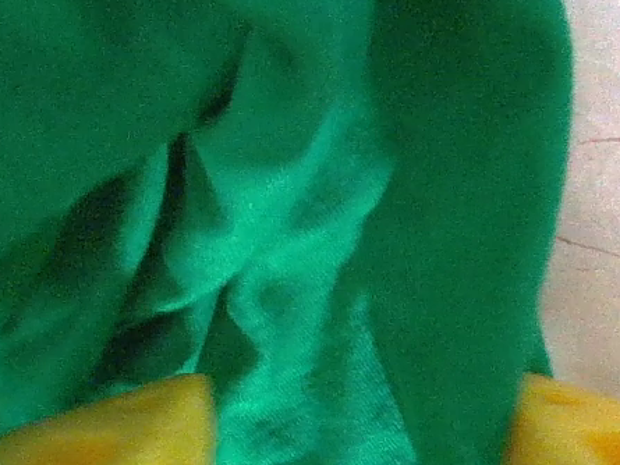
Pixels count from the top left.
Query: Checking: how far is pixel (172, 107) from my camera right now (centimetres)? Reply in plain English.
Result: 8.6 cm, roughly.
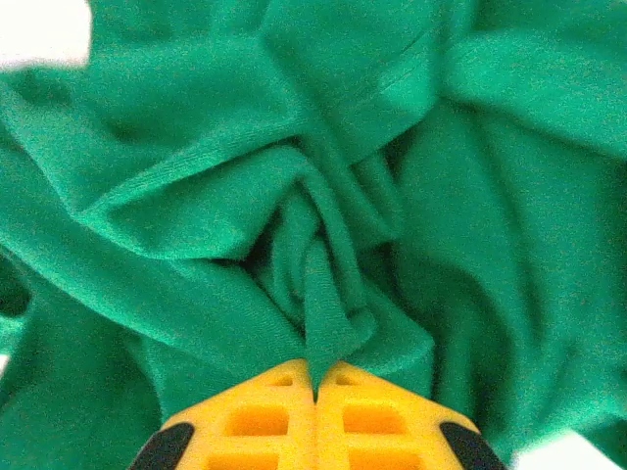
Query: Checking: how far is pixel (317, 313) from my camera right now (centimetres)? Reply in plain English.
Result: 9.0 cm, roughly.
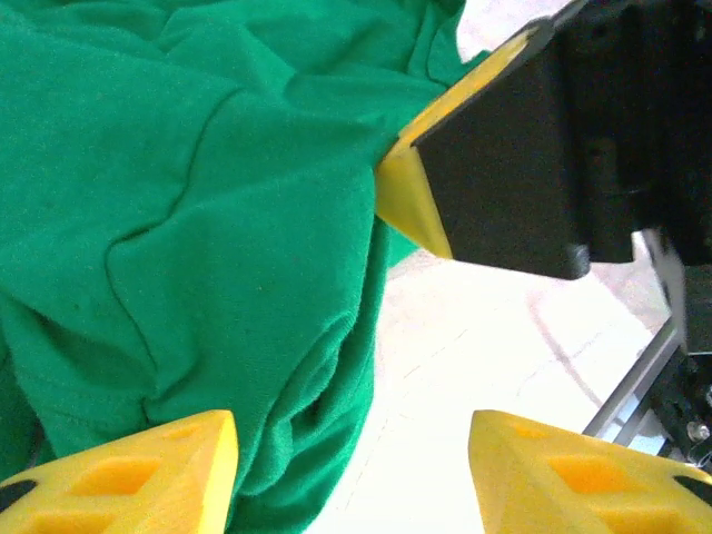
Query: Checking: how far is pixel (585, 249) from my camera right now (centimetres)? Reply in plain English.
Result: 11.1 cm, roughly.
